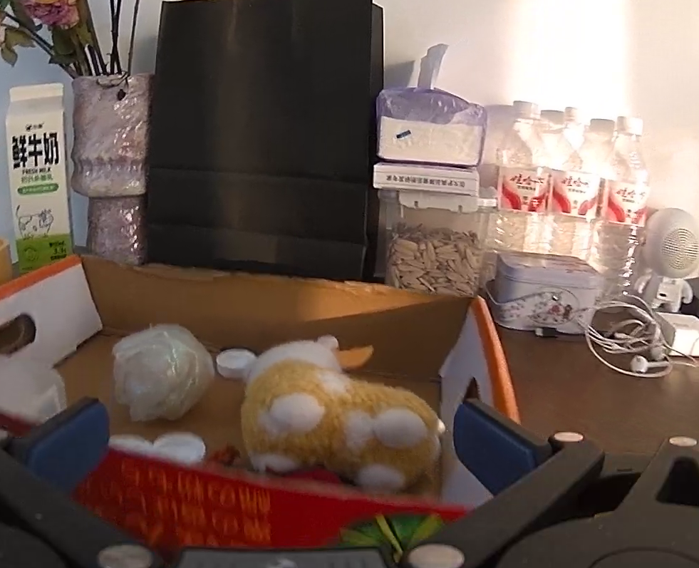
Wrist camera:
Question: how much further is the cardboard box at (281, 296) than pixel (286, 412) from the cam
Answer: 14.9 centimetres.

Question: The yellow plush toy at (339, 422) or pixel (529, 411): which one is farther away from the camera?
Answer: Pixel (529, 411).

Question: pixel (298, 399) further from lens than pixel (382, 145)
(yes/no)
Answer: No.

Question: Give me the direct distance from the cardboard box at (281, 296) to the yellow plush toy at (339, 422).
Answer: 15.9 centimetres.

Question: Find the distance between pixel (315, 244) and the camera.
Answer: 55.3 centimetres.

